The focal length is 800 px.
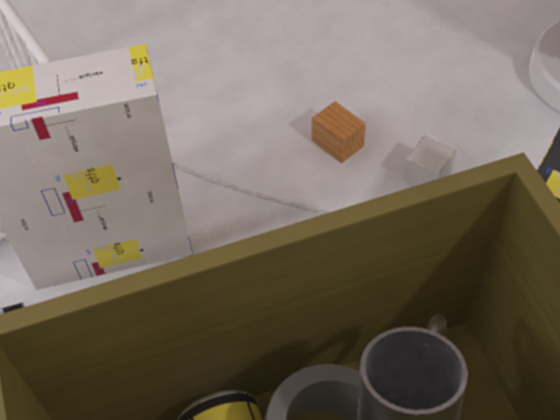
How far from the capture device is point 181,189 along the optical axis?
0.819m

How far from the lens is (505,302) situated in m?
0.620

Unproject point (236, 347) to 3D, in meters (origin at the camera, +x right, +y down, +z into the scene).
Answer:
(-0.033, 0.104, 0.600)

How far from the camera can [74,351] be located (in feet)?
1.722

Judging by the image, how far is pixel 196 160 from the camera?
842mm

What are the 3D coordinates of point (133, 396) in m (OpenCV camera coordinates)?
(-0.111, 0.141, 0.604)

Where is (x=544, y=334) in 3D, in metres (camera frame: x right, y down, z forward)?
(0.190, 0.089, 0.571)

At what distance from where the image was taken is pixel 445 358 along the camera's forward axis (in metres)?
0.530

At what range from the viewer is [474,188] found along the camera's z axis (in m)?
0.539

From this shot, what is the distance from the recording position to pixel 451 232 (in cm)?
57.6

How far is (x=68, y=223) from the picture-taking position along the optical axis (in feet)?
2.258

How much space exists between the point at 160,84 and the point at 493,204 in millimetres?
469

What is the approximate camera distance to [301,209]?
2.625ft
